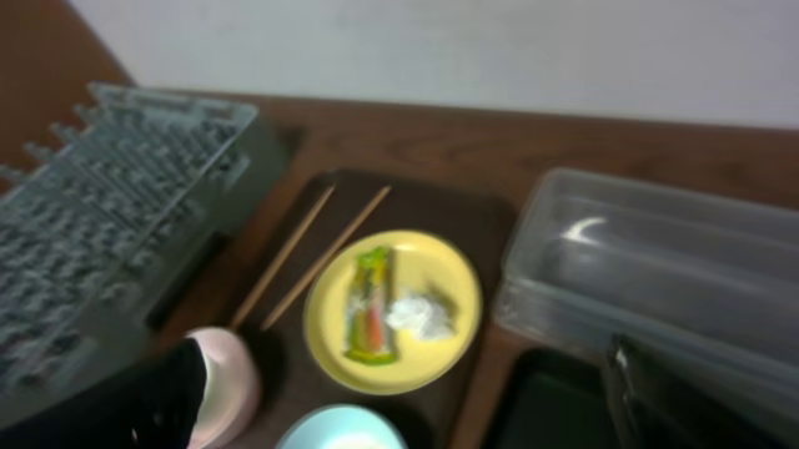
(1) Is the tub at x=651, y=275 situated farther than 21 cm from the tips of the gripper's fingers, straight-line? True or false?
Solution: true
(2) so is the plate at x=331, y=312 within 17 cm of the fingertips in a straight line or what? True or false?
Solution: false
